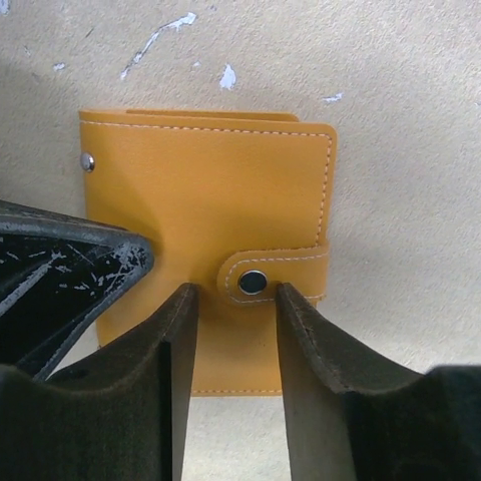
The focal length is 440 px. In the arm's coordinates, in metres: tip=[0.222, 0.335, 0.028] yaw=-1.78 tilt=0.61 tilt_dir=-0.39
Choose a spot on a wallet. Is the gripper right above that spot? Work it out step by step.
Wallet: pixel (210, 180)
Spot straight below the gripper: (237, 292)
Error right in the image ~ -0.008 m
Error up in the image ~ 0.038 m
Image right, in the arm's axes = (cos(yaw), sin(yaw)) = (cos(-1.78), sin(-1.78)) = (-0.208, -0.978)
Image up, in the arm's axes = (-sin(yaw), cos(yaw)) = (0.978, -0.208)
Move = error right * image right + error up * image up = -0.008 * (-0.208, -0.978) + 0.038 * (0.978, -0.208) = (0.039, 0.000) m
Goal = tip + move = (0.222, 0.335) + (0.039, 0.000) = (0.261, 0.335) m
Distance to move = sqrt(0.039**2 + 0.000**2) = 0.039 m
Lined up (within 0.02 m)? 0.039 >= 0.02, so no
